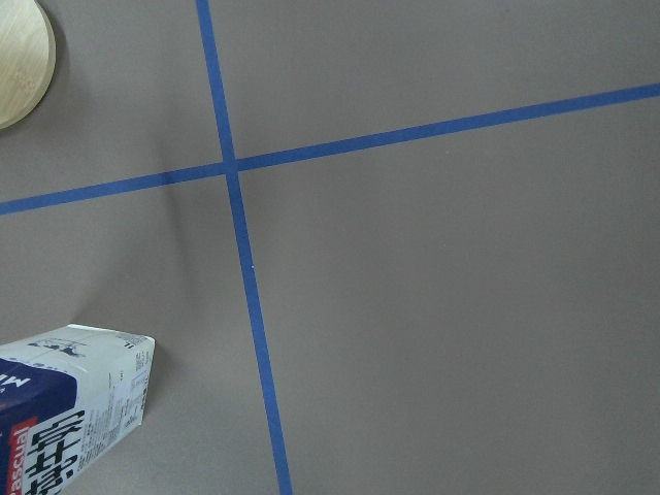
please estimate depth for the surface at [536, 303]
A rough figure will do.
15 in

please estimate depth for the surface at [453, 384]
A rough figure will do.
15 in

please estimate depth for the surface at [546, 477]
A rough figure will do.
15 in

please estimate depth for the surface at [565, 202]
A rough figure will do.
15 in

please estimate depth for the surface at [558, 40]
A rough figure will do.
15 in

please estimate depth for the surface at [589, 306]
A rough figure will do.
15 in

